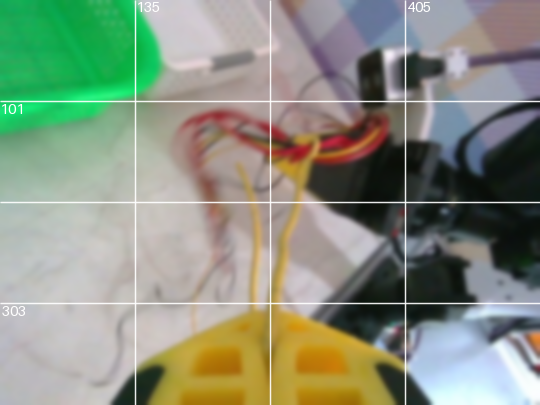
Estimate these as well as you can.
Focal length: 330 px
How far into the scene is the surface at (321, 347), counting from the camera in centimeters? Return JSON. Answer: {"result_cm": 7.1}
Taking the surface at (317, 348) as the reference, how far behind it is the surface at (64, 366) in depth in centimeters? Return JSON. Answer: {"result_cm": 20.9}
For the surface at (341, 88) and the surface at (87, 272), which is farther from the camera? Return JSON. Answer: {"result": "surface at (341, 88)"}
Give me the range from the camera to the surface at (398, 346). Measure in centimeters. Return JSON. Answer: {"result_cm": 51.8}
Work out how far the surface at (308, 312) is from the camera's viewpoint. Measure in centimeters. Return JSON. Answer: {"result_cm": 44.7}
